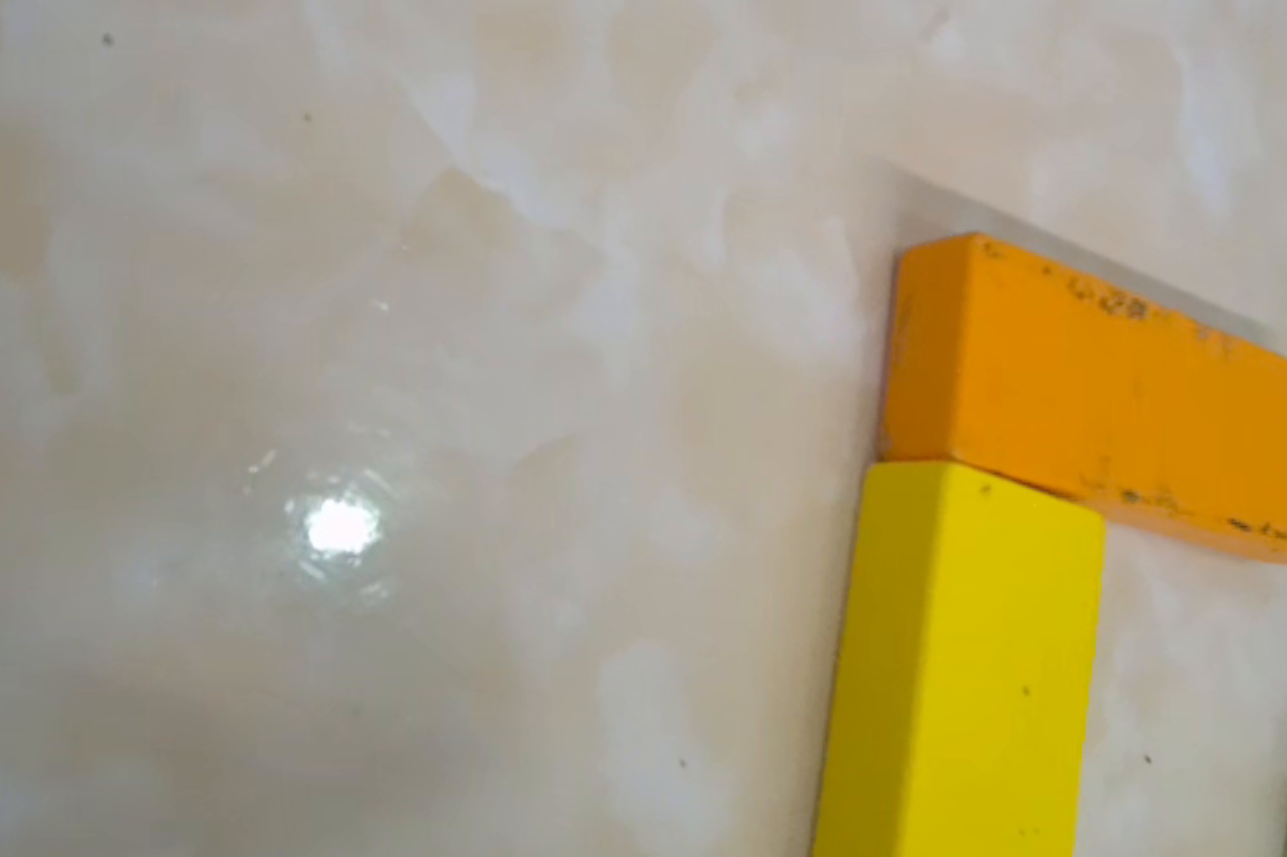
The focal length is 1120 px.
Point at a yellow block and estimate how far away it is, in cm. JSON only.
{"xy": [969, 604], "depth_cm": 13.6}
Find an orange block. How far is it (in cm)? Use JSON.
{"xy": [1059, 383], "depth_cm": 14.6}
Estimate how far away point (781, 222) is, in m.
0.144
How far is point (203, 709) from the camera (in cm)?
10.8
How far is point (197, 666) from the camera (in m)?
0.108
